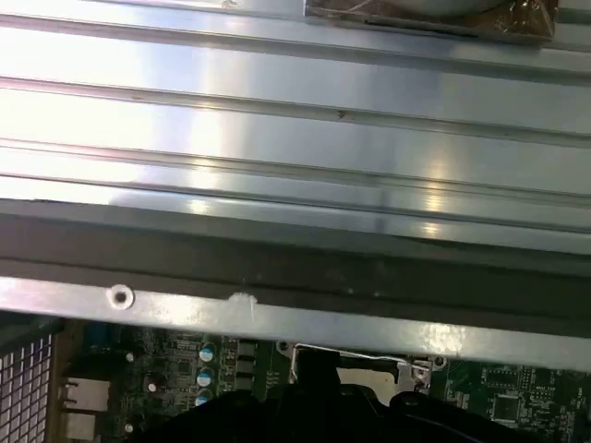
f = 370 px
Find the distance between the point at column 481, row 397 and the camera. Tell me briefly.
Roughly 8.8 inches.
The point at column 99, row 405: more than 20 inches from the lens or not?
nope
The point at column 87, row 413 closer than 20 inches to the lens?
yep
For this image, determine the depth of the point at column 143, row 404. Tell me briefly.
I'd say 8.7 inches.
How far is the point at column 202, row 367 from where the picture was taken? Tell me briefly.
The depth is 8.7 inches.
